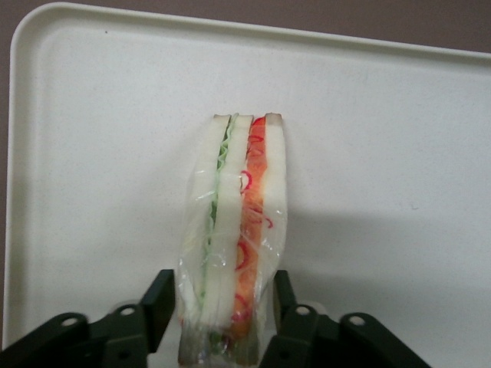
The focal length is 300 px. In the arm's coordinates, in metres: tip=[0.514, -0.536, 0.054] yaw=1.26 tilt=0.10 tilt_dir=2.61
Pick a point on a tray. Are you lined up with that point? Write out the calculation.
Tray: at (118, 91)
Going straight down, the gripper lands at: (225, 283)
Error right in the picture ≈ -0.072 m
Error up in the picture ≈ 0.116 m
Picture right, in the arm's axes = (cos(yaw), sin(yaw)) = (cos(1.26), sin(1.26)) = (0.306, 0.952)
Picture up, in the arm's axes = (-sin(yaw), cos(yaw)) = (-0.952, 0.306)
Move = error right × picture right + error up × picture up = -0.072 × (0.306, 0.952) + 0.116 × (-0.952, 0.306) = (-0.132, -0.033) m
New position = tip + move = (0.514, -0.536) + (-0.132, -0.033) = (0.382, -0.569) m
Distance to move = √((-0.132)² + (-0.033)²) = 0.136 m
Lined up (within 0.02 m)? 0.136 ≥ 0.02, so no
